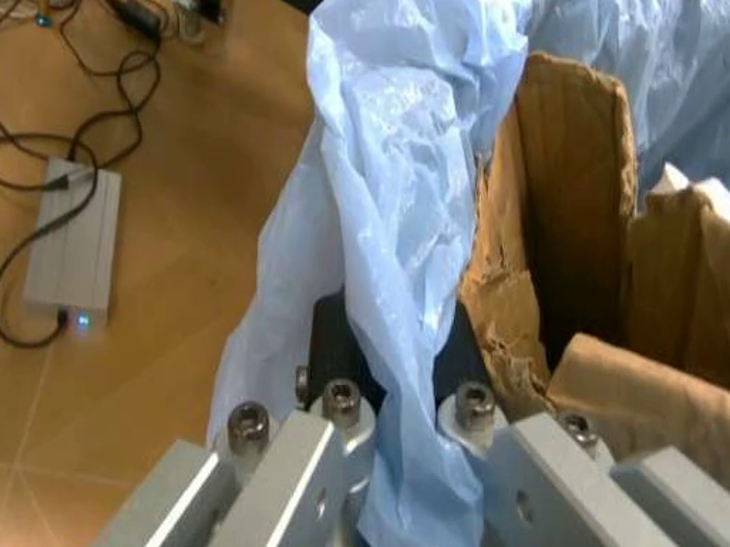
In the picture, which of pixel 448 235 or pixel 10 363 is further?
pixel 10 363

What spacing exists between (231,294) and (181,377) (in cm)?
18.3

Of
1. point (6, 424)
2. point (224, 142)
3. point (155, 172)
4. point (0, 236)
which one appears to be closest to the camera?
point (6, 424)

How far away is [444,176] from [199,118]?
3.961 ft

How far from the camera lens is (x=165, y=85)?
3.816 feet

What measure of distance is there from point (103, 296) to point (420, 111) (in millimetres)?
893

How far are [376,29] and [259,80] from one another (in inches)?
52.95

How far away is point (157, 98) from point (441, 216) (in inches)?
47.95

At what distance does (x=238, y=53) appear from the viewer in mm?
1351

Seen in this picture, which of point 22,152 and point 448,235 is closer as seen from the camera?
point 448,235

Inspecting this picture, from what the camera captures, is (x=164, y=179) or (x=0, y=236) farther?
(x=164, y=179)

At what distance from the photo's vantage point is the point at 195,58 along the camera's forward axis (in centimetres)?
125.4

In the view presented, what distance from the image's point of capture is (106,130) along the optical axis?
1.021 meters

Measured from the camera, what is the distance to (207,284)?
0.988 m

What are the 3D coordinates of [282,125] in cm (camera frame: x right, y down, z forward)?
(-23.7, -31.6, 131.1)

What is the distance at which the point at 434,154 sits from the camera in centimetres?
8.7

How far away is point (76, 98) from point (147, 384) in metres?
0.546

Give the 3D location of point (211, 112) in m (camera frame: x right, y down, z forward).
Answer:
(-0.405, -0.317, 1.200)

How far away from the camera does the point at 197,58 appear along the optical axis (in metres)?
1.257

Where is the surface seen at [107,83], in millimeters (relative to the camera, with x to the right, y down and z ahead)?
(-617, -342, 1076)

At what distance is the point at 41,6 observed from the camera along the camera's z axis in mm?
1031

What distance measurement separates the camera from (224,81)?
50.18 inches

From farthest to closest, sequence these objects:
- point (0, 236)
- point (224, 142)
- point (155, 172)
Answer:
point (224, 142) > point (155, 172) > point (0, 236)
